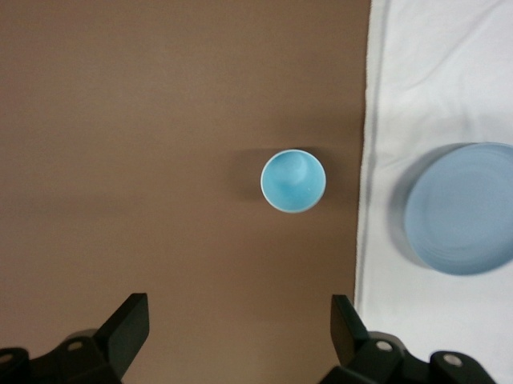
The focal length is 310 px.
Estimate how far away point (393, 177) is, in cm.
44.1
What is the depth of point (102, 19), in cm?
39.5
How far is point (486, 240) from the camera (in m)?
0.46
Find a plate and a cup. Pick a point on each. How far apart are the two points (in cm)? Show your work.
Plate: at (458, 212), depth ≈ 44.8 cm
Cup: at (292, 180), depth ≈ 43.3 cm
Offset in the image plane ≈ 24.8 cm
Depth offset = 44.8 - 43.3 = 1.5 cm
Total distance = sqrt(offset in the image plane^2 + depth offset^2) = sqrt(24.8^2 + 1.5^2) = 24.8 cm
